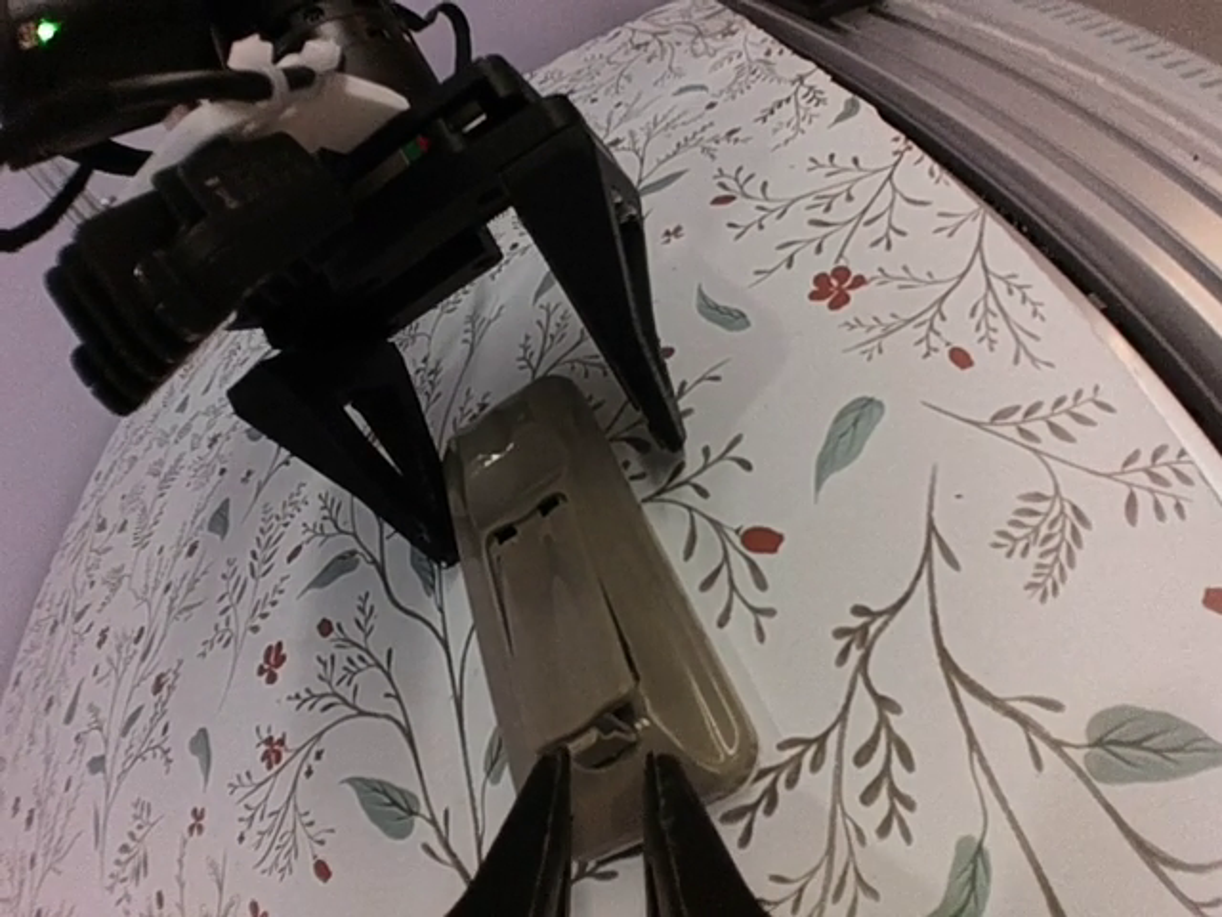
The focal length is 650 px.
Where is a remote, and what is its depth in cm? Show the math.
Location: (573, 612)
Opposite edges: (483, 666), (673, 567)
Span in pixels = √((673 − 483)² + (666 − 567)²) = 214 px
Real span ≈ 4.6 cm
Distance = focal length × real span / span in pixels = 650 × 4.6 / 214 = 14.0 cm
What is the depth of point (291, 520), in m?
0.254
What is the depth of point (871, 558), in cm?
13.1
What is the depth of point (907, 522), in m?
0.131
